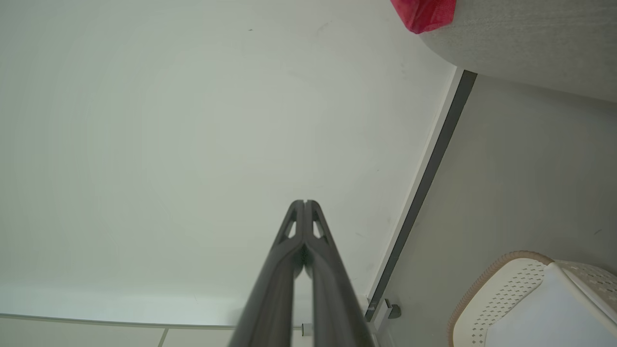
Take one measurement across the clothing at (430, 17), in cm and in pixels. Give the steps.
Physical size ≈ 5.9 cm
Endpoints: (399, 17), (453, 17)
Size in pixels = 453 - 399 = 54 px
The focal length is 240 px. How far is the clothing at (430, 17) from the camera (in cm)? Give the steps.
Distance from the camera = focal length · physical size / size in pixels = 240 · 5.9 / 54 = 26.2 cm
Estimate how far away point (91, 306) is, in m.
0.967
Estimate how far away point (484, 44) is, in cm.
23.6
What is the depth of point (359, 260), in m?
0.966
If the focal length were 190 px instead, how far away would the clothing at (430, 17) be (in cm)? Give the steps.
Distance from the camera = focal length · physical size / size in pixels = 190 · 5.9 / 54 = 20.8 cm
